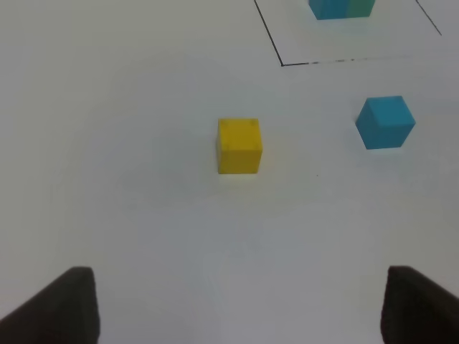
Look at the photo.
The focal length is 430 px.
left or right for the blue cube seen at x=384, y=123 Right.
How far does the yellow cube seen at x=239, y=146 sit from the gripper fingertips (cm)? 29.3 centimetres.
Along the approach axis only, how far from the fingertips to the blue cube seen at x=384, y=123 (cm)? 32.9 centimetres.
